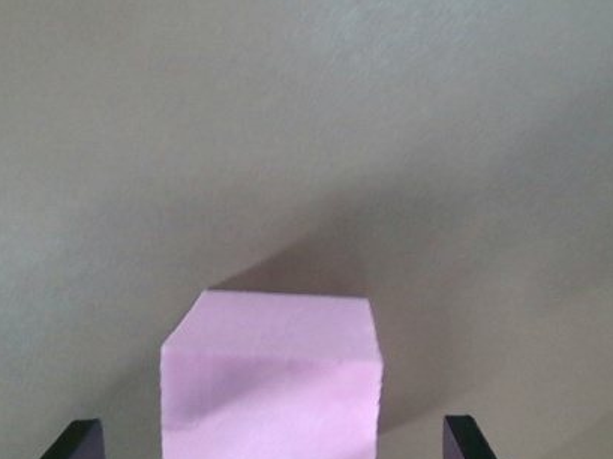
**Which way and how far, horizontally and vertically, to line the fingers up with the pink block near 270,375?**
0.1 cm to the left and 1.5 cm up in the gripper's own frame.

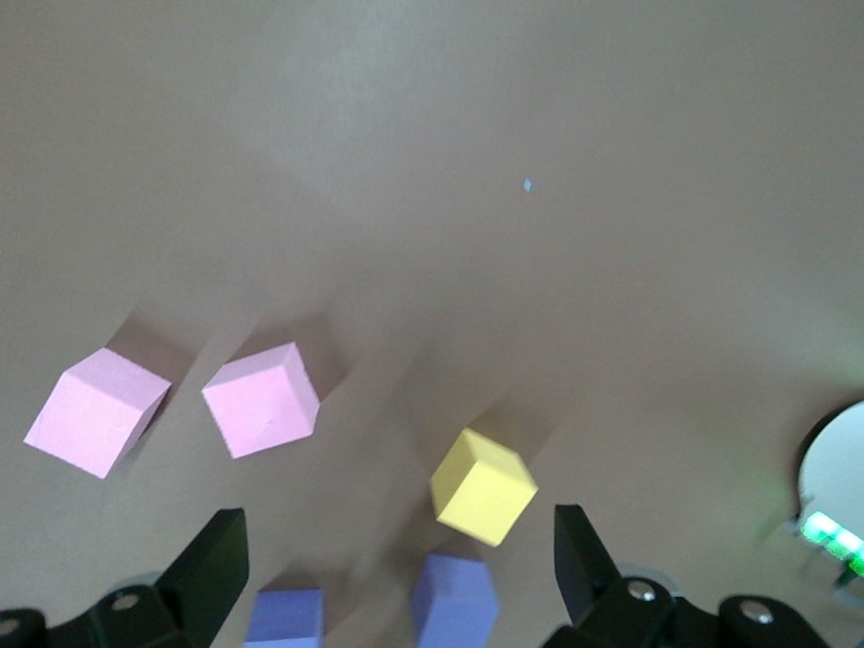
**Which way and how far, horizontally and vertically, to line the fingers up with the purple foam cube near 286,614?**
12.0 cm to the left and 23.3 cm down in the gripper's own frame.

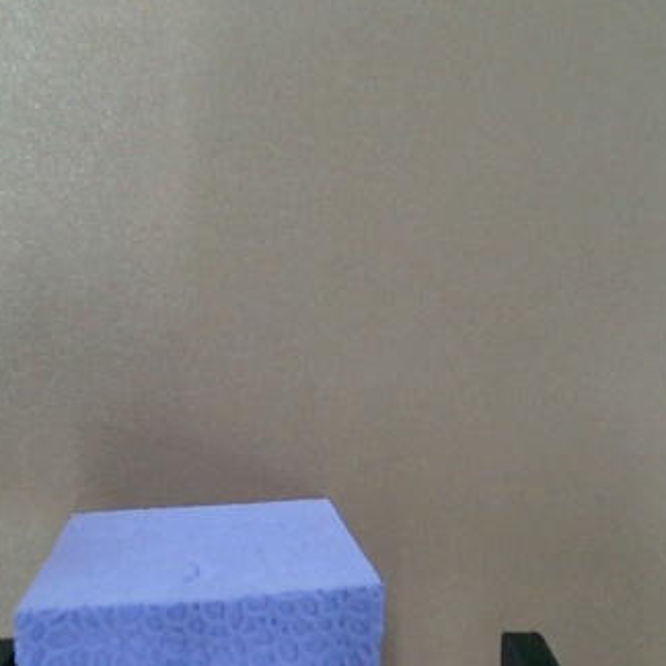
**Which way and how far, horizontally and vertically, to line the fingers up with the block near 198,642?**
0.9 cm to the left and 1.9 cm up in the gripper's own frame.

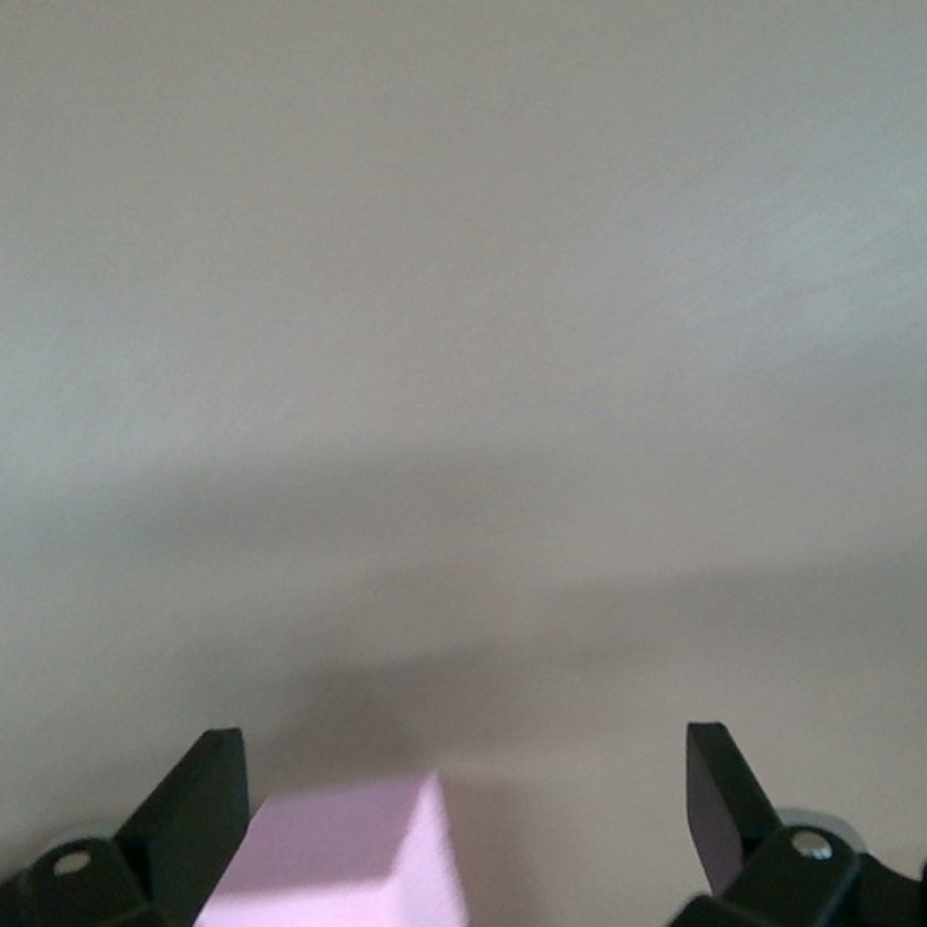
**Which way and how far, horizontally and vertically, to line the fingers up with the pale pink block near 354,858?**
3.7 cm to the left and 6.5 cm down in the gripper's own frame.

